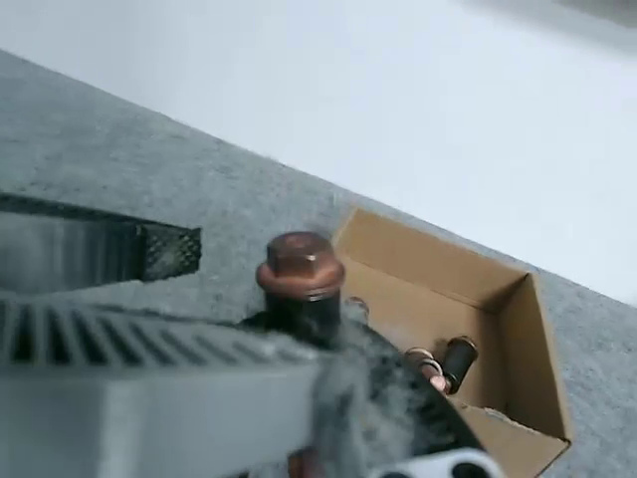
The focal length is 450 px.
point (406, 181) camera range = 508 millimetres
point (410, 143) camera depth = 490 millimetres
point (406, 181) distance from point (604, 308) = 248 millimetres
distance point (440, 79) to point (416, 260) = 197 millimetres
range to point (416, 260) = 383 millimetres
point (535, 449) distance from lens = 228 millimetres
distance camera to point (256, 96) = 501 millimetres
